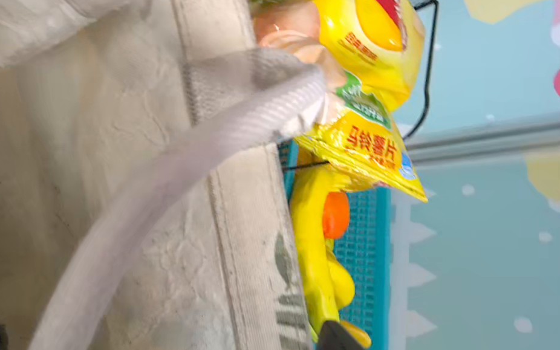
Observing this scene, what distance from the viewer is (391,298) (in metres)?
0.64

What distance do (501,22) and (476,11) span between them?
3.0 centimetres

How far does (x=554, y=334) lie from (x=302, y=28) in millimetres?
429

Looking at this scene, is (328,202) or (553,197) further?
(553,197)

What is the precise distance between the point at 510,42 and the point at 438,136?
0.17 metres

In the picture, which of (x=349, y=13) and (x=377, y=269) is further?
(x=377, y=269)

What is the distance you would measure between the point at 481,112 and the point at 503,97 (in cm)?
3.5

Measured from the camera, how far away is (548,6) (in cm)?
51.9

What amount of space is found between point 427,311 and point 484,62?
11.76 inches

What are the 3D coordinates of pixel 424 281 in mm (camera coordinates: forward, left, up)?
(628, -172, -125)

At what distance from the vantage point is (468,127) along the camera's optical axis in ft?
2.23

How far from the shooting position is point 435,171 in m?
0.71

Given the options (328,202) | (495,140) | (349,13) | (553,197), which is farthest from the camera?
(495,140)

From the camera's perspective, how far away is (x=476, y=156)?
2.232 ft

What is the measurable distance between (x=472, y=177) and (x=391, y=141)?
39.8cm

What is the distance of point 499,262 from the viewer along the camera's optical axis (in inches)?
23.73

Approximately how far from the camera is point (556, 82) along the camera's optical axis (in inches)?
23.51

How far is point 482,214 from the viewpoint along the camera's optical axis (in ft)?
2.10

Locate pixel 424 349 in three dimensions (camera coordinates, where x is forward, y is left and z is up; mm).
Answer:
(586, -156, -190)

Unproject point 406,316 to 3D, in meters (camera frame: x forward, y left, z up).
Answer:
(0.616, -0.146, -0.164)

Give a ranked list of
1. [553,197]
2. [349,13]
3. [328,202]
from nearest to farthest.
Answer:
[349,13]
[328,202]
[553,197]

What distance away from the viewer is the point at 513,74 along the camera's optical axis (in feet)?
1.96
